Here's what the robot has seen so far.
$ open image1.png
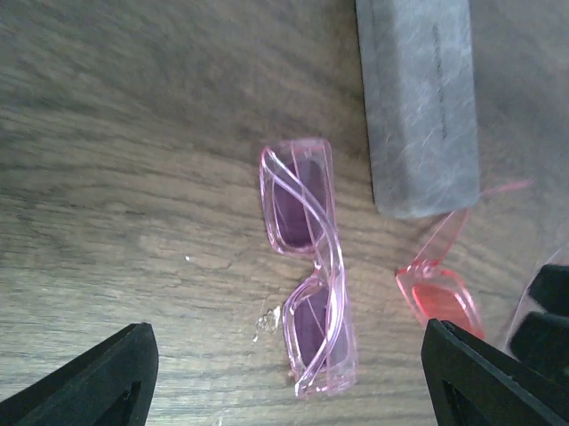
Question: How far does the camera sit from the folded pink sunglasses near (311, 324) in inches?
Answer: 8.2 inches

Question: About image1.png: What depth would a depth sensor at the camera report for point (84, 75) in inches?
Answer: 5.8 inches

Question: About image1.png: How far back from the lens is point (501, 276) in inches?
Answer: 12.0 inches

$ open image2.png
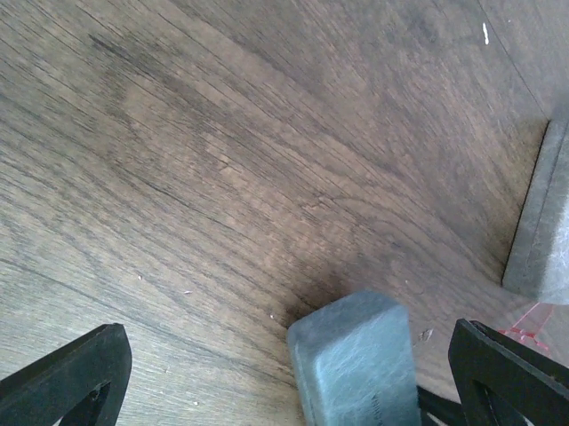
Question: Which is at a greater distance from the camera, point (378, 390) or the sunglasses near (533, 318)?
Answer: The sunglasses near (533, 318)

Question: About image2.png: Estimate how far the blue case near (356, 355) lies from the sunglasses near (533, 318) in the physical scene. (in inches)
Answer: 11.2 inches

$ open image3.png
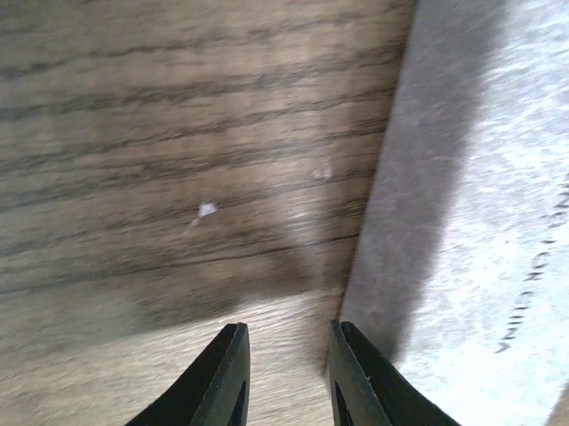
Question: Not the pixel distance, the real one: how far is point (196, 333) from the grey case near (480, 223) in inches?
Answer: 3.3 inches

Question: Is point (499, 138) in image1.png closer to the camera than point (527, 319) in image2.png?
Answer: Yes

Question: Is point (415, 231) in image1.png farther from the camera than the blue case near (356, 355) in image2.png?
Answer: Yes

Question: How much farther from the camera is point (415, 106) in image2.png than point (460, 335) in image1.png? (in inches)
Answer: 6.0 inches

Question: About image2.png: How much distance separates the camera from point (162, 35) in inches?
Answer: 6.1 inches

